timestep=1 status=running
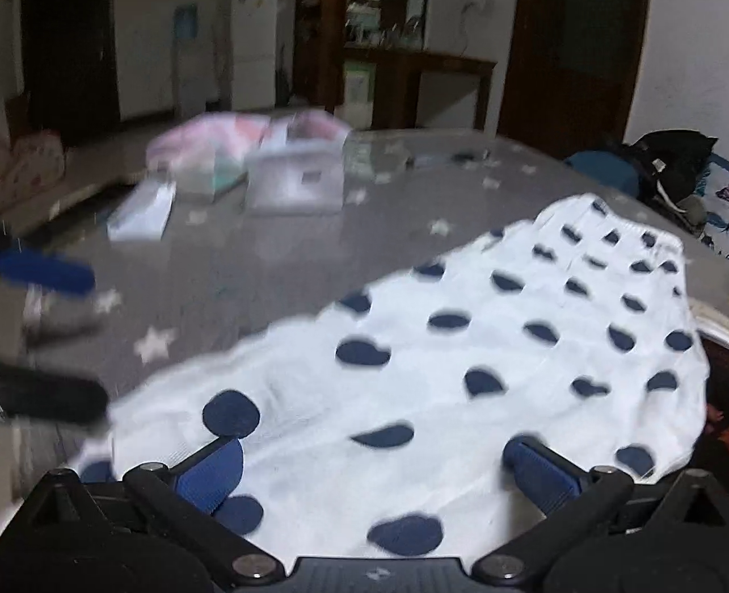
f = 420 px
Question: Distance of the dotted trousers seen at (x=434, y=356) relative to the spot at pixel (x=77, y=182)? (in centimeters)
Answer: 324.6 cm

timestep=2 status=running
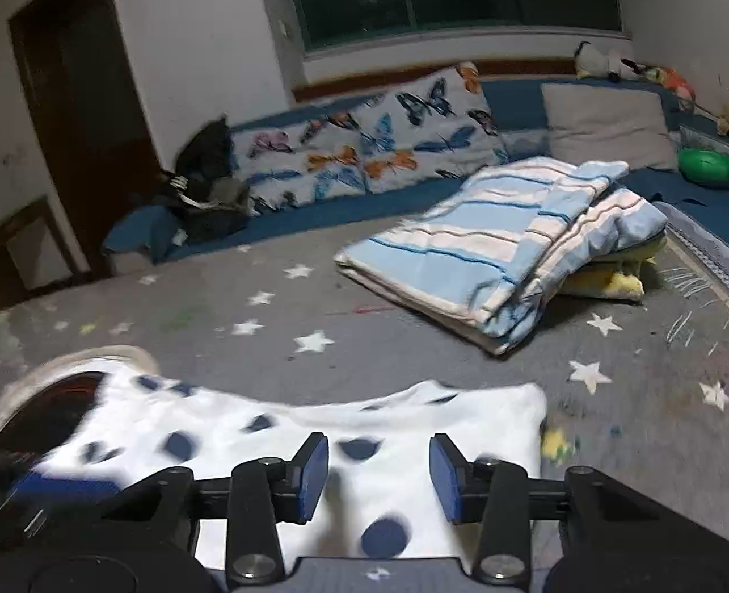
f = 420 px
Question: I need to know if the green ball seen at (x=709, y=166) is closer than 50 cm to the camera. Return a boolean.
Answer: false

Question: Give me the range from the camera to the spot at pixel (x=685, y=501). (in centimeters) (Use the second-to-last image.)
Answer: 5.8 cm

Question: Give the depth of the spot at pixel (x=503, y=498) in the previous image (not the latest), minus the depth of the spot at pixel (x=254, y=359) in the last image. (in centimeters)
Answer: -17.7 cm

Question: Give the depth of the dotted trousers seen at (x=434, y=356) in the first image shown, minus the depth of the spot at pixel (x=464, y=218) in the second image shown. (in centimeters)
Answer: -13.2 cm

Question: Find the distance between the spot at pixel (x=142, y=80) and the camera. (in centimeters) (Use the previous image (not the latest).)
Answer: 358.6 cm

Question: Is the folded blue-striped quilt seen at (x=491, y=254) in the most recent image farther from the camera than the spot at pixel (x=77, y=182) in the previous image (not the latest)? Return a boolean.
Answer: false

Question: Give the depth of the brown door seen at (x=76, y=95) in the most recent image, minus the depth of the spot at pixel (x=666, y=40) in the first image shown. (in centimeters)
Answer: 58.7 cm

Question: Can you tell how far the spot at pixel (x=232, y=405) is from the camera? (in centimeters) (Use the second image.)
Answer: 22.5 cm

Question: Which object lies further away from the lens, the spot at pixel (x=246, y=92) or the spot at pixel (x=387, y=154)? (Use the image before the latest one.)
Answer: the spot at pixel (x=246, y=92)

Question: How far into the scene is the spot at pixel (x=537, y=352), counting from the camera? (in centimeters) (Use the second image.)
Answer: 24.9 cm

